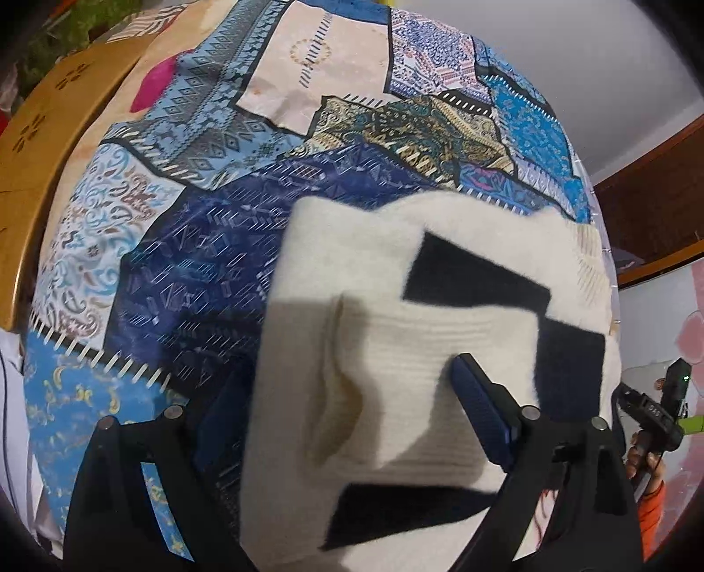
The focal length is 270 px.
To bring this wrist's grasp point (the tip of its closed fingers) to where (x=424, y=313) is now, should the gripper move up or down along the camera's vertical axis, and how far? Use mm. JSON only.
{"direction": "up", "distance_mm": 22}

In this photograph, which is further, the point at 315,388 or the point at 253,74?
the point at 253,74

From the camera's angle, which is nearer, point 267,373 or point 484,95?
point 267,373

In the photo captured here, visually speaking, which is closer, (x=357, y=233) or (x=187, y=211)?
(x=357, y=233)

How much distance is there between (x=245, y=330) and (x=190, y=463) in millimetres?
76

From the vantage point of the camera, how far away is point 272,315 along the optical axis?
0.098 meters

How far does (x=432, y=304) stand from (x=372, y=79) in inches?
12.44

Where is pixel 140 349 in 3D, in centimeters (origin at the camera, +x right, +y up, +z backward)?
(-12.3, -3.8, -11.7)

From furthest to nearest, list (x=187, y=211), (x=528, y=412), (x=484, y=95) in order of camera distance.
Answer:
1. (x=484, y=95)
2. (x=187, y=211)
3. (x=528, y=412)

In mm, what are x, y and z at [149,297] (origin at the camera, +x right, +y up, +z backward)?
(-118, -8, -125)

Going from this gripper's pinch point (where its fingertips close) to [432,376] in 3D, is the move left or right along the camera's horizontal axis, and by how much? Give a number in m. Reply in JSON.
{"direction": "right", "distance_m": 0.033}

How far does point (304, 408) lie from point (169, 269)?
0.112 meters

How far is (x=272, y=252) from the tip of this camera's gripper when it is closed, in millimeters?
66

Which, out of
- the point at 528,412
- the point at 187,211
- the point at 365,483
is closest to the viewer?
the point at 528,412

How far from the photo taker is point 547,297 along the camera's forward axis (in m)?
0.141

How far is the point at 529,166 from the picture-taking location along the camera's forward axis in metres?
0.241

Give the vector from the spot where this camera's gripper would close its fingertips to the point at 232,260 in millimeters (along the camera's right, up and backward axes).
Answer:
(-66, 48, -7)

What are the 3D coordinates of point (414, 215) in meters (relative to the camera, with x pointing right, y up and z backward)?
(0.030, 0.033, -0.125)

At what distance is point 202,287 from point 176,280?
1.8 centimetres

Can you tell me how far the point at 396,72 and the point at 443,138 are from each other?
6.03 inches

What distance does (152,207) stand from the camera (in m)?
0.139

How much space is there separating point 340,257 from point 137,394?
5.55 inches

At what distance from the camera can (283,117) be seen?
236mm

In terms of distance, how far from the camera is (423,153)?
195 mm

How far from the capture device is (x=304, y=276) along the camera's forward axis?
0.339 feet

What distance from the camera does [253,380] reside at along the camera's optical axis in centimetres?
9.9

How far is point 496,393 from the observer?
7.9 centimetres
